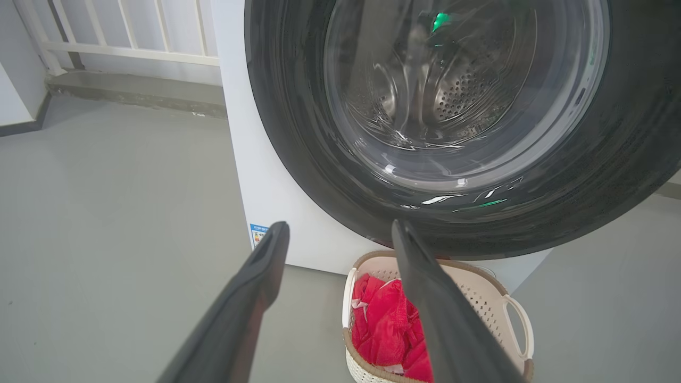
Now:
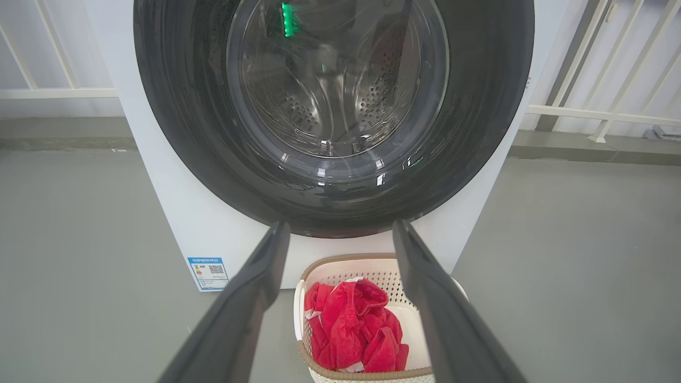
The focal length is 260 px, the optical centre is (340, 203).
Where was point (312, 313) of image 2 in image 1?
[358, 303]
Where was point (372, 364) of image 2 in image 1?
[413, 370]
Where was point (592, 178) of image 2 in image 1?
out of view
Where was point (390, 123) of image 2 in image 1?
[484, 121]
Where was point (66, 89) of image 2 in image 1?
[161, 51]
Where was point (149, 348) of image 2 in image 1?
[203, 301]
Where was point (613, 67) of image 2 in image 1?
out of view
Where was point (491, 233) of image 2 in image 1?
[560, 260]
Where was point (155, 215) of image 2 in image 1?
[223, 180]
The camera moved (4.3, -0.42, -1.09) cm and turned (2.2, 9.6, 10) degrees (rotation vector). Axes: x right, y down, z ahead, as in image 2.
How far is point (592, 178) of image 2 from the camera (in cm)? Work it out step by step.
Same point in image 1: out of view, so can't triangulate
Estimated depth ≈ 127.3 cm
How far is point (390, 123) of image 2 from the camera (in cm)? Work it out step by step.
Same point in image 1: (484, 121)
Lens distortion: small
Corrected for the turn = (484, 121) rotated by (-2.2, -9.6, -10) degrees = (417, 119)
Disparity in x = 417 - 390 = 27 px
Pixels from centre = 417 - 340 = 77 px
Depth = (focal length * move right - pixels from centre * move ahead) / disparity = (260 * 4.3 - 77 * (-1.09)) / 27 = (1118 - (-83.93)) / 27 = 1201.93 / 27 = 44.5 cm
